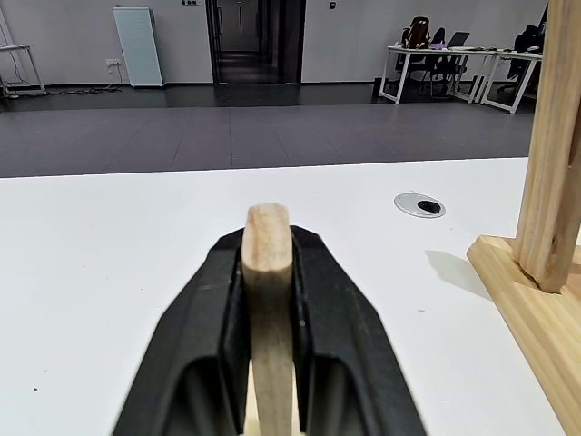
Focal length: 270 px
Operator: From this vantage point, how far off is point x=415, y=274? No need to be exact. Say it as you would aloud.
Robot: nine inches
Operator: What is the depth value of point x=377, y=165? No need to be exact. Say it as you would aloud.
Robot: seventeen inches
Operator: how about point x=253, y=188, is it farther than 10 inches from the camera
Robot: yes
